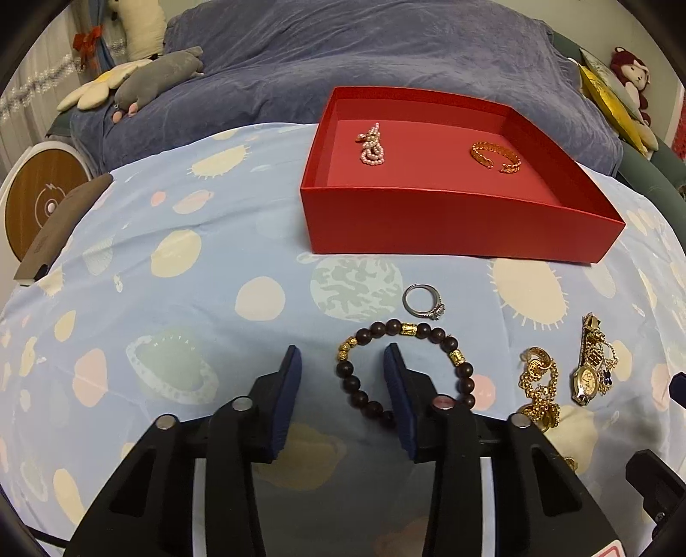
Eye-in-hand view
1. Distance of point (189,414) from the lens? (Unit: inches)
4 in
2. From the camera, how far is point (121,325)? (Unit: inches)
5 in
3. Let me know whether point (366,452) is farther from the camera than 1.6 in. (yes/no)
Yes
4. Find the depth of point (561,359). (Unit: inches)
5 in
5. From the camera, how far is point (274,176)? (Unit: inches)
9 in
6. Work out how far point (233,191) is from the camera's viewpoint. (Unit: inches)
8 in
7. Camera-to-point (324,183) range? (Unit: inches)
7 in
